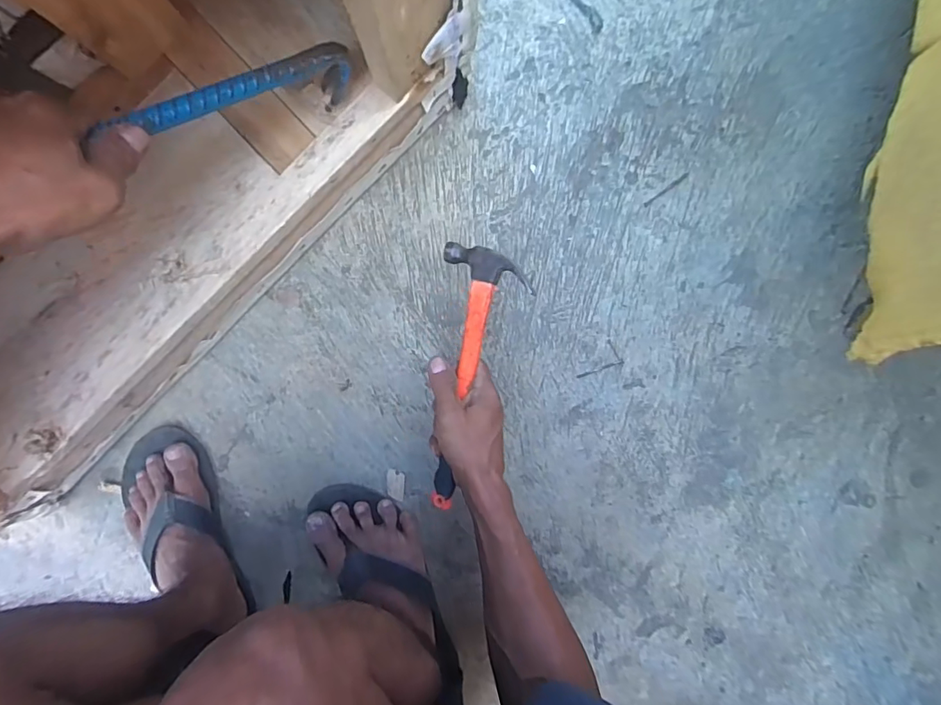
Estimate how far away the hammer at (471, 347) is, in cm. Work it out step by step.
Edge pixels: (458, 242), (448, 508)
Physical size across the view ≈ 26.8 cm
Size in the image = √((458 - 448)² + (508 - 242)²) = 266 px
Focal length ≈ 500 px
Distance = focal length · physical size / size in the image = 500 · 26.8 / 266 = 50.4 cm
